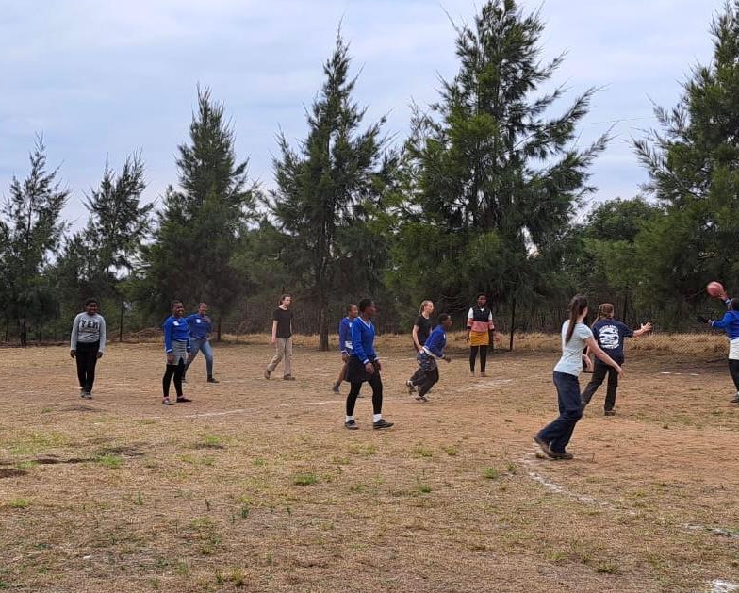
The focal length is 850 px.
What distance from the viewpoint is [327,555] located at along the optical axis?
531 centimetres

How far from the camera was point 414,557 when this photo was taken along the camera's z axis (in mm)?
5323

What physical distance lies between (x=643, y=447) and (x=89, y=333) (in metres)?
9.14

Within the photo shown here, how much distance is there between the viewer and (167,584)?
471 centimetres

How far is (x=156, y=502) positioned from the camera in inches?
262

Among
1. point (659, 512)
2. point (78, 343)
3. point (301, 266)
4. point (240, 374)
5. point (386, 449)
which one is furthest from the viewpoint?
point (301, 266)

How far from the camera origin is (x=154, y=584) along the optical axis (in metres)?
4.73

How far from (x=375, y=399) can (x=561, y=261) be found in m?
18.7

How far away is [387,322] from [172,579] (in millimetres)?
34728

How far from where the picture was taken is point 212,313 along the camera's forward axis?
121ft

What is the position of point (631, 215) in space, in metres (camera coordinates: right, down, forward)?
(11.40, -3.53, 36.88)

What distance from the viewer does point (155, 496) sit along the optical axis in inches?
270

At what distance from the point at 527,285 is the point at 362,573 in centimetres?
2332

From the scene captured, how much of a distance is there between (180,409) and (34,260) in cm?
2584

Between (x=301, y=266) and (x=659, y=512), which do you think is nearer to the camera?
(x=659, y=512)

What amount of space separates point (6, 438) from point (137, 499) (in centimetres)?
396

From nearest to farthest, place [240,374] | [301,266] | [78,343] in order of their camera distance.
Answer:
[78,343]
[240,374]
[301,266]

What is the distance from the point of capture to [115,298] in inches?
1518

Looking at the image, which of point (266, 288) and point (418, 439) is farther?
point (266, 288)

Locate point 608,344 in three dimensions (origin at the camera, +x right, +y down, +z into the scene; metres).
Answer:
(3.57, 0.72, 12.62)

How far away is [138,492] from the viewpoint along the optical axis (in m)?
6.99

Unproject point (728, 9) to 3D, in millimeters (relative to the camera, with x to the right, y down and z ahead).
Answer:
(9733, -7774, 23053)
